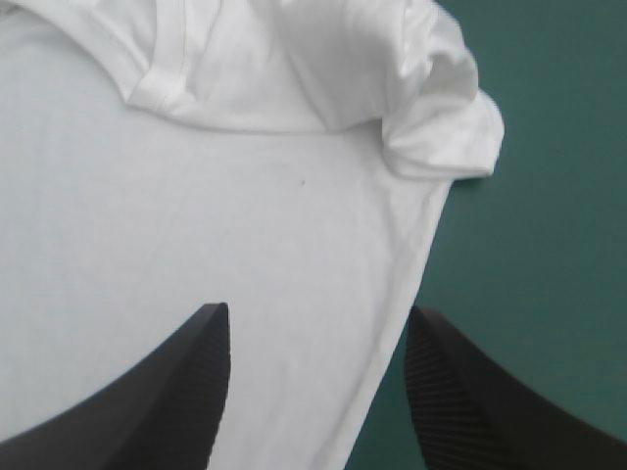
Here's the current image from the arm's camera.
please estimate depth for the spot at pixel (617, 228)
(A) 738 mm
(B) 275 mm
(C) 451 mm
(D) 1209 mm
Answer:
B
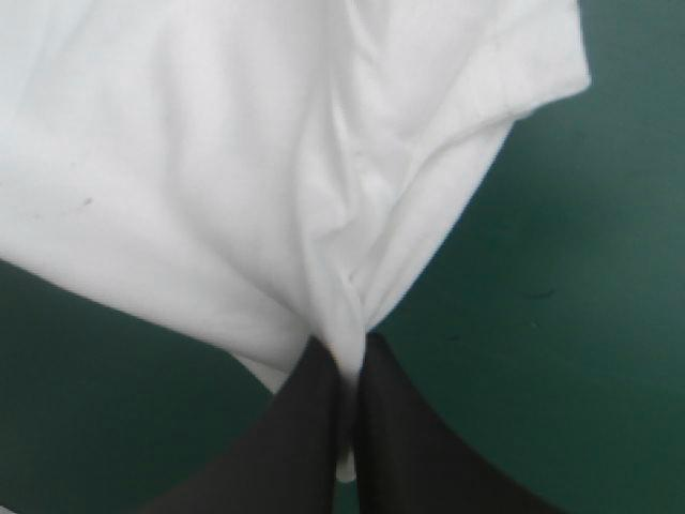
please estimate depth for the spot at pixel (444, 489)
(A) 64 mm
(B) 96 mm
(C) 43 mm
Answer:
A
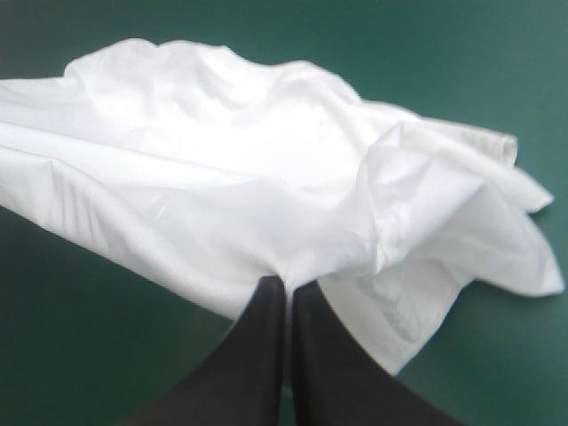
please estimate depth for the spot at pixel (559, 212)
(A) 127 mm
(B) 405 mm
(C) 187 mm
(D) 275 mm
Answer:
D
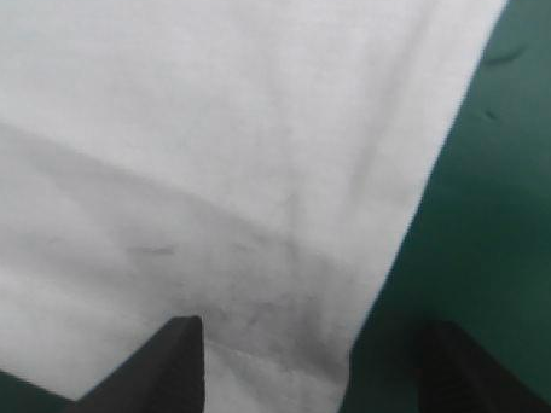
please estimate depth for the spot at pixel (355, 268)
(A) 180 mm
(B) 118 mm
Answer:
B
